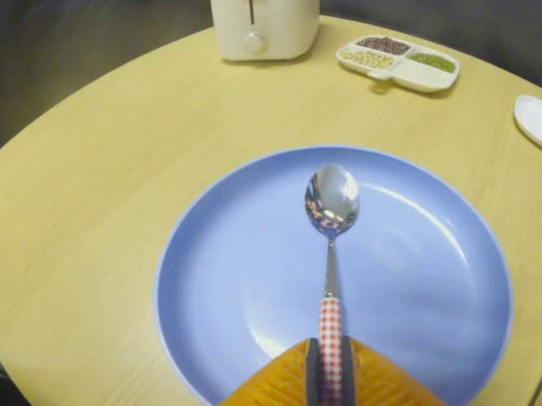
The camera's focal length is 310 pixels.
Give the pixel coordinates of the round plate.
421,276
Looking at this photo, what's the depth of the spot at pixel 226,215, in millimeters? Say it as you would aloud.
Two hundred eleven millimetres
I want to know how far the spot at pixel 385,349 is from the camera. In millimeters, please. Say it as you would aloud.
One hundred forty-nine millimetres
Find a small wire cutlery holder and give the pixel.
Not in this picture
